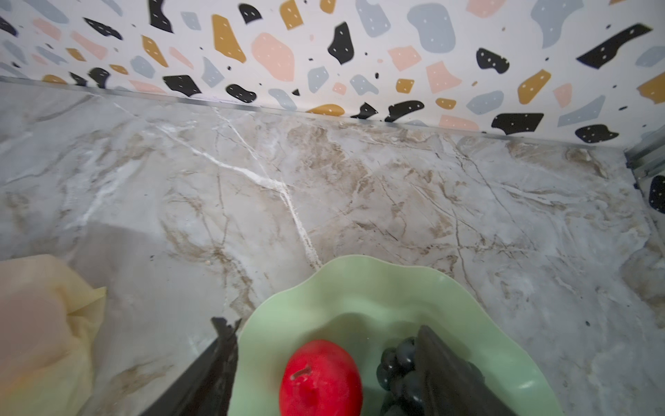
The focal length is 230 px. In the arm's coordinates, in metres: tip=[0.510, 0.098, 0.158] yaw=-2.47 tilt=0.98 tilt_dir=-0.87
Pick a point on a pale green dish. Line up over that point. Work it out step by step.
Pale green dish: pixel (365, 302)
Spot straight below the gripper: (332, 343)
Offset right in the picture ≈ 0.027 m
Offset up in the picture ≈ 0.028 m
Picture right, in the arm's axes = (cos(yaw), sin(yaw)) = (cos(-2.47), sin(-2.47)) = (-0.783, -0.622)
Picture up, in the arm's axes = (-sin(yaw), cos(yaw)) = (0.622, -0.783)
Move = offset right * picture right + offset up * picture up = 0.027 * (-0.783, -0.622) + 0.028 * (0.622, -0.783) = (-0.004, -0.039) m
Target = tip + move = (0.510, 0.098) + (-0.004, -0.039) = (0.506, 0.059) m
Distance to move = sqrt((-0.004)^2 + (-0.039)^2) = 0.039 m
Lined up already (within 0.02 m)? 0.039 >= 0.02, so no
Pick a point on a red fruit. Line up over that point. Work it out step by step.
Red fruit: pixel (322, 387)
Spot straight below the gripper: (332, 343)
Offset right in the picture ≈ -0.006 m
Offset up in the picture ≈ -0.024 m
Picture right, in the arm's axes = (cos(yaw), sin(yaw)) = (cos(-2.47), sin(-2.47)) = (-0.783, -0.622)
Picture up, in the arm's axes = (-sin(yaw), cos(yaw)) = (0.622, -0.783)
Move = offset right * picture right + offset up * picture up = -0.006 * (-0.783, -0.622) + (-0.024) * (0.622, -0.783) = (-0.010, 0.023) m
Target = tip + move = (0.510, 0.098) + (-0.010, 0.023) = (0.500, 0.121) m
Distance to move = sqrt((-0.010)^2 + 0.023^2) = 0.025 m
Lined up already (within 0.02 m)? 0.025 >= 0.02, so no
